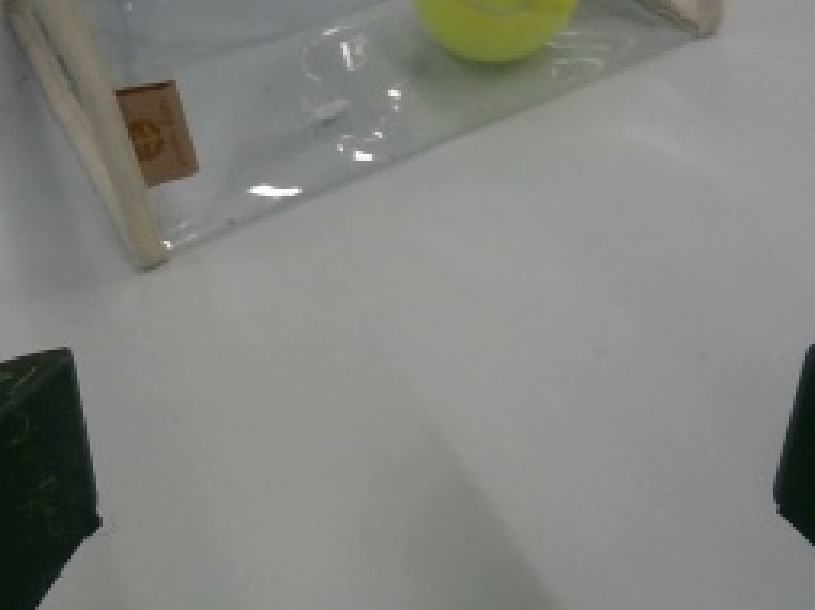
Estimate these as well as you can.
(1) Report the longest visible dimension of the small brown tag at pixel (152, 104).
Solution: 2.8 cm
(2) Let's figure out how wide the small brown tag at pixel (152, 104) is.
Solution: 1.6 cm
